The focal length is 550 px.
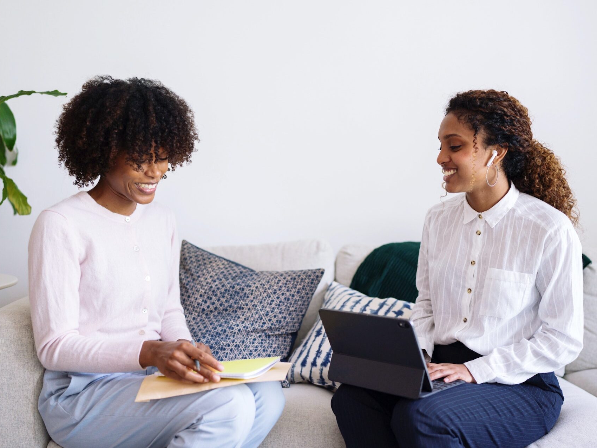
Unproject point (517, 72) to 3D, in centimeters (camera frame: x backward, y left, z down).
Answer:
(-228, -92, -64)

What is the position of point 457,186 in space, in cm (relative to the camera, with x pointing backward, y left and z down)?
(-140, -41, -10)

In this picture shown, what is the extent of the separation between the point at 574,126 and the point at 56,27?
2.15 metres

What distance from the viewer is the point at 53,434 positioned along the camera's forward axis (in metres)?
1.32

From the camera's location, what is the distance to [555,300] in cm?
128

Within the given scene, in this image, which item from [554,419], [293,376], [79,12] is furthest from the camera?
[79,12]

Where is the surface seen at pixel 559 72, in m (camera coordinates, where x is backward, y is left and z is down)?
(-2.28, -1.11, -0.64)

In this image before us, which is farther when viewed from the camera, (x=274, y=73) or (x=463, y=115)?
(x=274, y=73)

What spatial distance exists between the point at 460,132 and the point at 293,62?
1.06 meters

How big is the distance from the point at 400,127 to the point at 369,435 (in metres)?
1.39

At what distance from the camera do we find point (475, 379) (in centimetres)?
126

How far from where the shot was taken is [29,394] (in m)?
1.34

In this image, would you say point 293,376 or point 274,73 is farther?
point 274,73

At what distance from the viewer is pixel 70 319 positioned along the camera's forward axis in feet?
4.19

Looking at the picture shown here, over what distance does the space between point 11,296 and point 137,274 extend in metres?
1.13

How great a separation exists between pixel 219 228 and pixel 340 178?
55 cm

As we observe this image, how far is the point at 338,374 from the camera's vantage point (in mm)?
1298

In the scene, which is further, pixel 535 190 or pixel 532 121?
pixel 532 121

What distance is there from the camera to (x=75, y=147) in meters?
1.39

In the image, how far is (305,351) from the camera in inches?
69.6

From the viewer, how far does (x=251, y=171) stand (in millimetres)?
2274

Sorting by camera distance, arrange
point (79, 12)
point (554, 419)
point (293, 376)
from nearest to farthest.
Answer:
point (554, 419), point (293, 376), point (79, 12)

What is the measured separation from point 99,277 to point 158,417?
1.22ft
